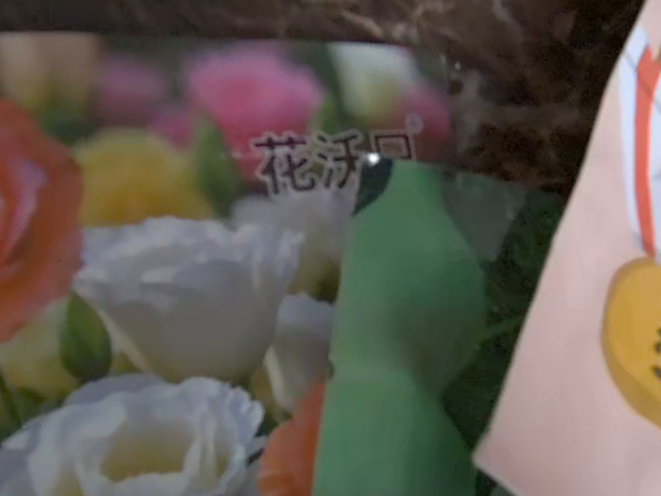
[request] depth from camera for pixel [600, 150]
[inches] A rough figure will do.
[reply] 4 inches
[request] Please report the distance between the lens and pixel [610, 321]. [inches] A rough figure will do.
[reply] 3 inches
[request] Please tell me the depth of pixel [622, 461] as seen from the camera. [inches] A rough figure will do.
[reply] 3 inches
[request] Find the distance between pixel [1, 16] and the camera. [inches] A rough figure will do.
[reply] 4 inches
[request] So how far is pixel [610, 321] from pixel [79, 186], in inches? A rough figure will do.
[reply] 3 inches
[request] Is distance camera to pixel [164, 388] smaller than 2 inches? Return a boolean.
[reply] false
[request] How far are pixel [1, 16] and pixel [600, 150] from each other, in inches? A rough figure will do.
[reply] 3 inches
